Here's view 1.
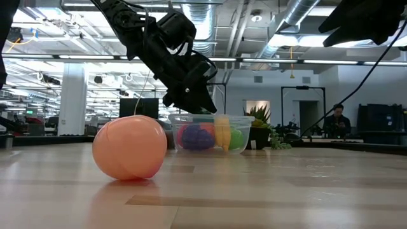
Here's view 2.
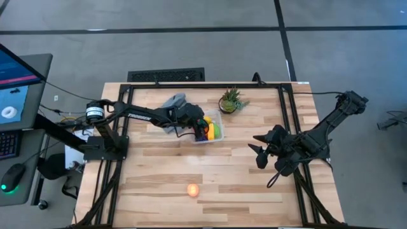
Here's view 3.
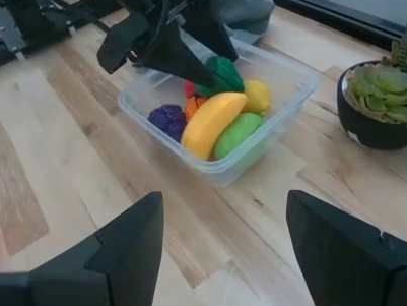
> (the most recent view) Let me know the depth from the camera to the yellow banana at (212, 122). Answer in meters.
0.332m
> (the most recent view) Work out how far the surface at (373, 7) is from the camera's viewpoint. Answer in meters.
2.125m
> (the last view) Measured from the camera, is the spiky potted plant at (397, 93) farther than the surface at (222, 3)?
nope
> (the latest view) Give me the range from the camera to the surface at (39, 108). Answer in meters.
0.494m
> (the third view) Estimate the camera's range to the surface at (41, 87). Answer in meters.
0.530m
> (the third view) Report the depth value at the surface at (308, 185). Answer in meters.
0.344m
